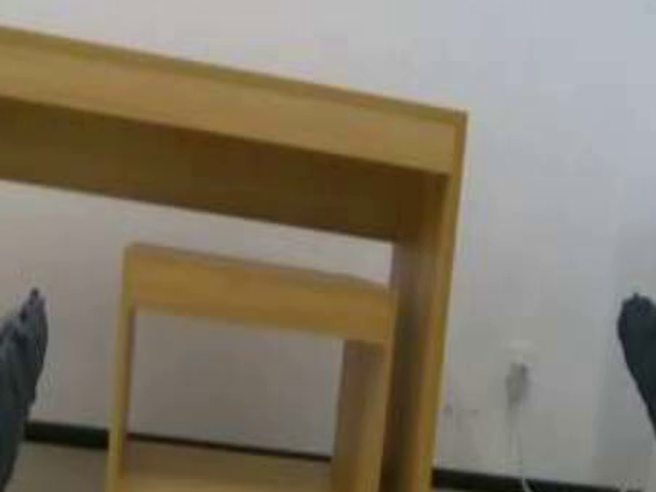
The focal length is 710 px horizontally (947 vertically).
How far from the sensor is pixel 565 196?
87.38 inches

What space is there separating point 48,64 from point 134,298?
0.38 m

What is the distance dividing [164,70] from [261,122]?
0.673 ft

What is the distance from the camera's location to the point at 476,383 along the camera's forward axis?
217.3cm

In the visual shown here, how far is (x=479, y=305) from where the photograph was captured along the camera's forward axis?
2.17 m

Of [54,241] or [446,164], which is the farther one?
[54,241]

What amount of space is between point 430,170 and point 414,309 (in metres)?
0.25

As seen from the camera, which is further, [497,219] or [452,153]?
[497,219]

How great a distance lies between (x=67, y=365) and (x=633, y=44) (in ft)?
6.05

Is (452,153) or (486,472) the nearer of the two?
(452,153)

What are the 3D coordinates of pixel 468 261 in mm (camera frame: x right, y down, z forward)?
(419, 42, 2159)

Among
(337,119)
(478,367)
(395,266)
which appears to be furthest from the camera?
(478,367)

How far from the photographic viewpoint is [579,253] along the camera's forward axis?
2.23 metres

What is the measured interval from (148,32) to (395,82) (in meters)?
0.71

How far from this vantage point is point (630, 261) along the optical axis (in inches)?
89.21

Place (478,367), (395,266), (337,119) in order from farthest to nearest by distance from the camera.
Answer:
(478,367) > (395,266) > (337,119)

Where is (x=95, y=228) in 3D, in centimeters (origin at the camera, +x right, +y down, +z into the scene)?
(-66.7, -3.5, 197.8)

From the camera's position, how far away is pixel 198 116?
1.40 meters

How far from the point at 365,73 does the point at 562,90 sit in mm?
613

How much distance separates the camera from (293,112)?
56.82 inches

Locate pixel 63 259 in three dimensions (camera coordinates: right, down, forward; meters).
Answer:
(-0.754, 0.029, 1.957)

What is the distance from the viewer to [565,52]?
2.21 m

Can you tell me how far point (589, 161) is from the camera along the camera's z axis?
7.326 feet
